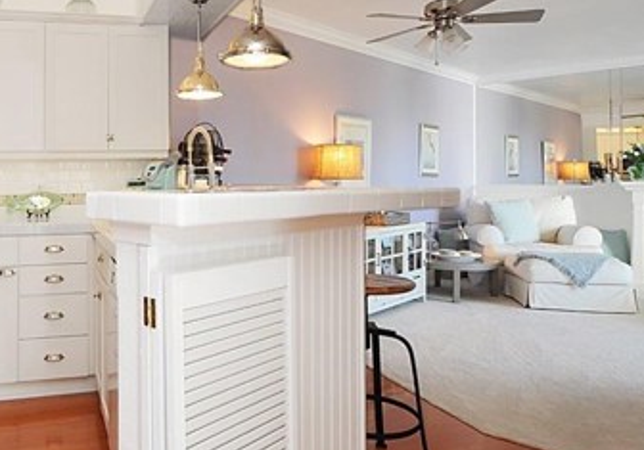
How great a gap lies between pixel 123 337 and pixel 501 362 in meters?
3.10

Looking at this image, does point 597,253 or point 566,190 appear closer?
point 597,253

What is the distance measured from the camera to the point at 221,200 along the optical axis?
1.13 metres

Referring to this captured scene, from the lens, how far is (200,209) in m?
1.08

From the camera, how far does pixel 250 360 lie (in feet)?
4.67

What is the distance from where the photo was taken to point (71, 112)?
326 cm

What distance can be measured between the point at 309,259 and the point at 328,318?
22 cm

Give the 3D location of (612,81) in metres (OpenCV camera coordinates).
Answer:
(3.52, -1.84, 7.33)

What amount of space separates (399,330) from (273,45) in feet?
9.50

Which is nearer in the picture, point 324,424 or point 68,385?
point 324,424

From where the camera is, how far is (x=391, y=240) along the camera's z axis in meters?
5.09

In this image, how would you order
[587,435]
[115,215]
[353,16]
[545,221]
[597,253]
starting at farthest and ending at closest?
[545,221] > [597,253] > [353,16] > [587,435] > [115,215]

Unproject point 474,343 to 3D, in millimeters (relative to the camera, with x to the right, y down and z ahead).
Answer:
(1042, 823, 4293)

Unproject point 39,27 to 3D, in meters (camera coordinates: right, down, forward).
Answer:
(-1.80, -1.26, 3.11)

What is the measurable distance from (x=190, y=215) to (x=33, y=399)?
2620 mm

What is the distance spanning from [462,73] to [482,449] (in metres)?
5.15

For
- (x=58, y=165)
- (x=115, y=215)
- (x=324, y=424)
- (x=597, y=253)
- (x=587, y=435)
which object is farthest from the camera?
(x=597, y=253)

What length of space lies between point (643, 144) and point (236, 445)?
7.63m

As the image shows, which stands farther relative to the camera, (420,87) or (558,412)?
(420,87)

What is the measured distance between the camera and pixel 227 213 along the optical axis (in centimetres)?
114

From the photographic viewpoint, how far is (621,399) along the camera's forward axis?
3.41 m

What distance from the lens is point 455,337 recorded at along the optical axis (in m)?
4.41

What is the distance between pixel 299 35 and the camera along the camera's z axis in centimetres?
457
